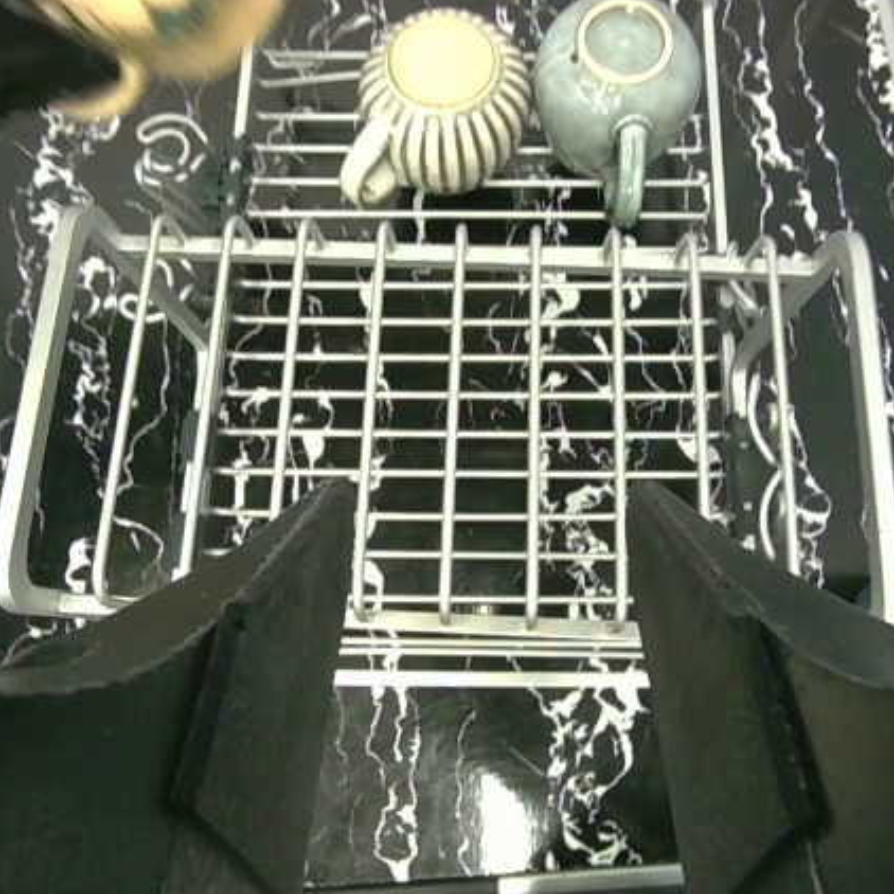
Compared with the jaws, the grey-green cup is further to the right in the image.
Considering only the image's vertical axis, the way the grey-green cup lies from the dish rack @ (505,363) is up.
